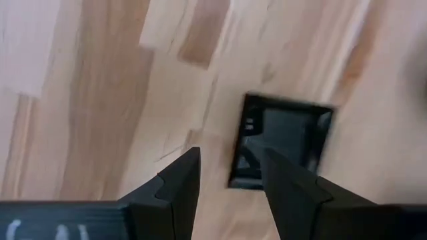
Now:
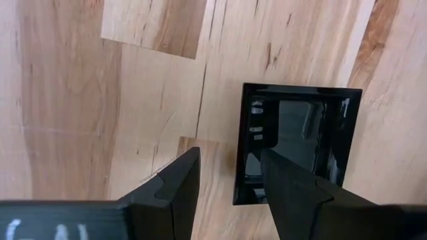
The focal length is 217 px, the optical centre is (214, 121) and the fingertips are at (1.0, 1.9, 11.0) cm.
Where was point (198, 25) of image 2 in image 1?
[214, 43]
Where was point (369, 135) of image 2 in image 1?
[342, 142]
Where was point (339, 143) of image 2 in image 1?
[318, 146]
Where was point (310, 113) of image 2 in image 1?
[295, 122]
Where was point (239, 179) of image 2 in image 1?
[235, 168]
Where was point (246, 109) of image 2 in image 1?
[245, 114]
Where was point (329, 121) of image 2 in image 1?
[310, 129]
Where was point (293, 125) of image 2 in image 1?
[282, 130]
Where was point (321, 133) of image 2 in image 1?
[304, 138]
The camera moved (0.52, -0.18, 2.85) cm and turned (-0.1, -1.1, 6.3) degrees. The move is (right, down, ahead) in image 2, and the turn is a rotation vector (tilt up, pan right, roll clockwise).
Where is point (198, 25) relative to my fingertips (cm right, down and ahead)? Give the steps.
Same point in image 1: (214, 43)
Lens distortion: small
Corrected for the turn = (214, 43) rotated by (0.1, 1.1, -6.3) degrees = (210, 43)
Disparity in y = 43 - 25 = 18 px
Pixels from centre = 43 - 121 = -78 px
Depth = (focal length × move down - pixels from centre × move ahead) / disparity = (217 × (-0.18) - (-78) × 2.85) / 18 = (-39.06 - (-222.3)) / 18 = 183.24 / 18 = 10.2 cm
Right of the camera = (x - centre x) × depth / focal length = (198 - 214) × 10.2 / 217 = -0.8 cm
Down from the camera = (y - centre y) × depth / focal length = (25 - 121) × 10.2 / 217 = -4.5 cm
Offset = (right, down, depth) - fingertips = (-0.8, -4.5, 10.2) - (1.0, 1.9, 11.0) = (-1.8, -6.4, -0.8) cm
If I closed now, would that point be between the fingertips? no
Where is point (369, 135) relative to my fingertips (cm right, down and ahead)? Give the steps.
Same point in image 1: (342, 142)
Lens distortion: small
Corrected for the turn = (342, 142) rotated by (0.1, 1.1, -6.3) degrees = (349, 127)
Disparity in x = 349 - 369 = -20 px
Pixels from centre = 349 - 214 = 135 px
Depth = (focal length × move right - pixels from centre × move ahead) / disparity = (217 × 0.52 - 135 × 2.85) / (-20) = (112.84 - 384.75) / (-20) = -271.91 / (-20) = 13.6 cm
Right of the camera = (x - centre x) × depth / focal length = (369 - 214) × 13.6 / 217 = 9.7 cm
Down from the camera = (y - centre y) × depth / focal length = (135 - 121) × 13.6 / 217 = 0.9 cm
Offset = (right, down, depth) - fingertips = (9.7, 0.9, 13.6) - (1.0, 1.9, 11.0) = (8.7, -1.0, 2.6) cm
If I closed now, would that point be between the fingertips? no
